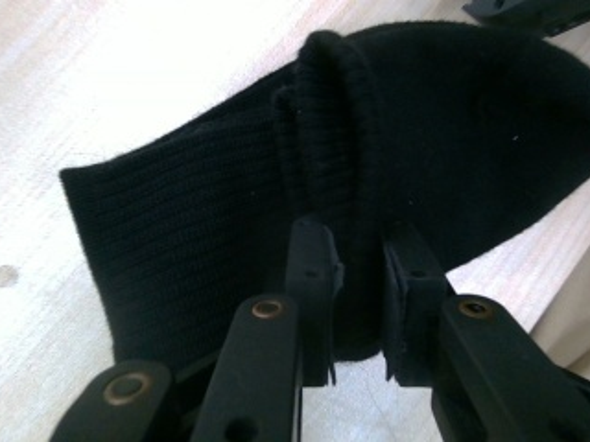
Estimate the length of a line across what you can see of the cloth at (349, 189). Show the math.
True span ≈ 13.7 cm
Edge pixels: (109, 322), (579, 63)
Span in pixels = √((579 - 109)² + (322 - 63)²) = 537 px
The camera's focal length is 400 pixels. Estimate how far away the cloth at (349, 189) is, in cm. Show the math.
Distance from the camera = focal length · true span / span in pixels = 400 · 13.7 / 537 = 10.2 cm
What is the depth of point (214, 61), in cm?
12.0
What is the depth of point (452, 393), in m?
0.071
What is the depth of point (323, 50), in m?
0.092
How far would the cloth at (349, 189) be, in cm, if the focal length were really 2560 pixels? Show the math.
Distance from the camera = focal length · true span / span in pixels = 2560 · 13.7 / 537 = 65.3 cm
